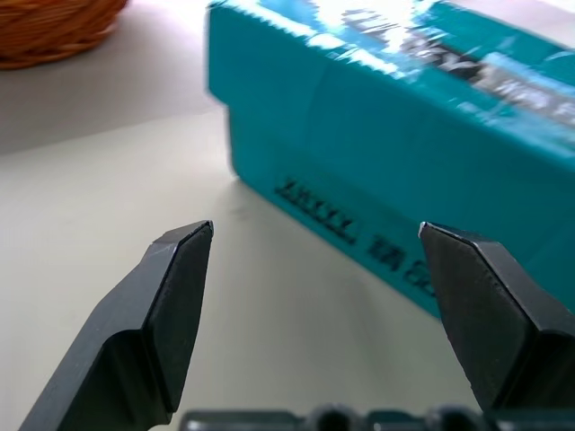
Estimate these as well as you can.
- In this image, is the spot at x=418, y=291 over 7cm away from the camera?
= Yes
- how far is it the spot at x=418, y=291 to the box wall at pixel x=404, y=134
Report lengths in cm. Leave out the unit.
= 7.9
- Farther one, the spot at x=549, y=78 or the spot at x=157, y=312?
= spot at x=549, y=78
